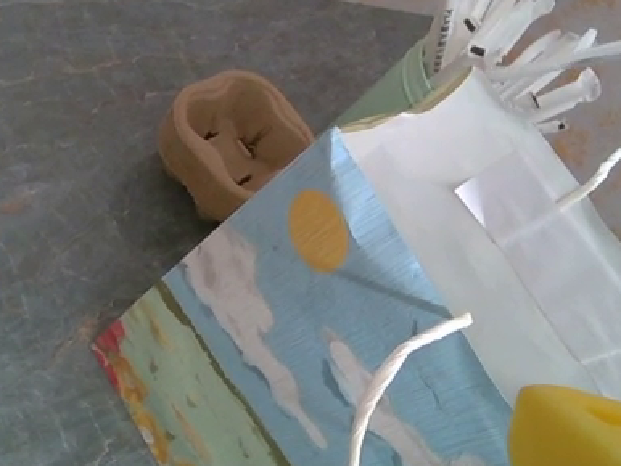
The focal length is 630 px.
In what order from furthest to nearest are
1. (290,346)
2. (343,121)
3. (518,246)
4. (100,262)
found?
(343,121) > (100,262) > (518,246) > (290,346)

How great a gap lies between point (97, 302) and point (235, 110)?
18.4 centimetres

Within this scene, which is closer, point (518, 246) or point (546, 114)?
point (518, 246)

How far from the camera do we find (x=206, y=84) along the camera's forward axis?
0.454 m

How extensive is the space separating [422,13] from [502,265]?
1.908ft

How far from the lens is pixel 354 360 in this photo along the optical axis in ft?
0.783

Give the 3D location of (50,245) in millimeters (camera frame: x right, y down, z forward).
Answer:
(-177, 9, 418)

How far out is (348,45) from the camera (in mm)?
705

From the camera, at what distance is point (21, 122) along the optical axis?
1.447 feet

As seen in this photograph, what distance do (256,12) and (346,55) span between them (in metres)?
0.114

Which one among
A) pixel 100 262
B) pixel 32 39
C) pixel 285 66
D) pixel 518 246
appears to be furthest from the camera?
pixel 285 66

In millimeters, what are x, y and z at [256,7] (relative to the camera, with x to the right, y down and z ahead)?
(-56, -237, 645)

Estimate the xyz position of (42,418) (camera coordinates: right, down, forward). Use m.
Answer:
(-0.161, 0.112, 0.373)

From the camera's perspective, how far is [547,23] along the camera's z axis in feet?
2.674

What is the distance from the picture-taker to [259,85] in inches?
19.13

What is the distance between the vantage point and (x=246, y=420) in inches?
12.33

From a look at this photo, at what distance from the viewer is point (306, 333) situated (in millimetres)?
250

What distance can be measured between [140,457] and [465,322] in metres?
0.273

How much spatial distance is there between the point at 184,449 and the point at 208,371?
76mm

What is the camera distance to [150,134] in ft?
1.649

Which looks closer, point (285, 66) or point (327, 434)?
point (327, 434)

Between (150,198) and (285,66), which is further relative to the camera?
(285,66)
